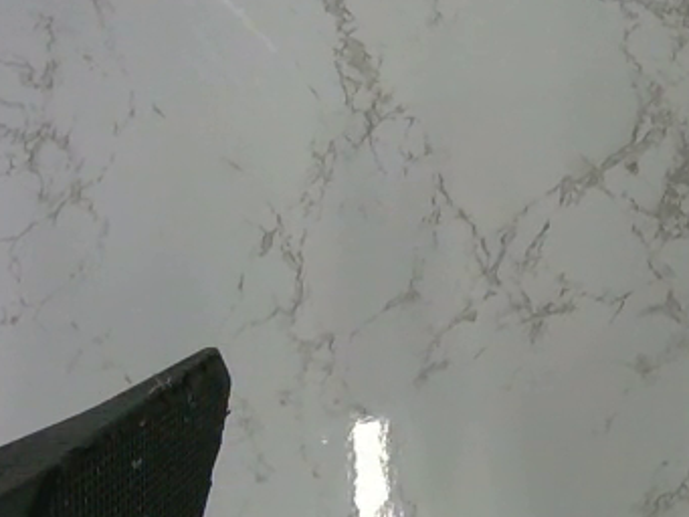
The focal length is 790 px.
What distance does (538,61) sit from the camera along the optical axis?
35.8 centimetres

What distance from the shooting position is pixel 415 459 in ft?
1.096

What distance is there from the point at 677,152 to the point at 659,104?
0.024 meters

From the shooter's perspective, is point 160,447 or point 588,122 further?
point 588,122

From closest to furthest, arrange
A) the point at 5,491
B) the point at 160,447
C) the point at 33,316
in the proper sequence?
the point at 5,491 → the point at 160,447 → the point at 33,316

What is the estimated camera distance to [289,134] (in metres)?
0.373

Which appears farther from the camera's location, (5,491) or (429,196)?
(429,196)

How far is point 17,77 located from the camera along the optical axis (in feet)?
1.323

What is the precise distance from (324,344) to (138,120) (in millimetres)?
139

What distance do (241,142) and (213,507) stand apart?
16.2 centimetres

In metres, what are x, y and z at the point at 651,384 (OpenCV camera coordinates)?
(0.130, 0.054, 0.321)

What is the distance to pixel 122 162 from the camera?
385mm

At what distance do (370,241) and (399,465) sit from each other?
9.8cm

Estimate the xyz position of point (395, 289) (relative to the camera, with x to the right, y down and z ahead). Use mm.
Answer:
(23, 14, 350)

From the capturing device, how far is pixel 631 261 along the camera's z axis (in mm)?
332

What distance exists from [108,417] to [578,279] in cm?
25.8

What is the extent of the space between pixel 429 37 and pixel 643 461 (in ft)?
0.702

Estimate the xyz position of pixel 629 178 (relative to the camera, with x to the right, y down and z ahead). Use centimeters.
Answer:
(12.7, -3.6, 34.0)

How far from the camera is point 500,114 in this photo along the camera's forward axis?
0.356m

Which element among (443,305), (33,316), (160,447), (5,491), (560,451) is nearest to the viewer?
(5,491)

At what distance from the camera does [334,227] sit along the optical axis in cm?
36.0

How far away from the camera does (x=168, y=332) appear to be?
0.365m

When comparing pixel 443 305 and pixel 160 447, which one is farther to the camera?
pixel 443 305
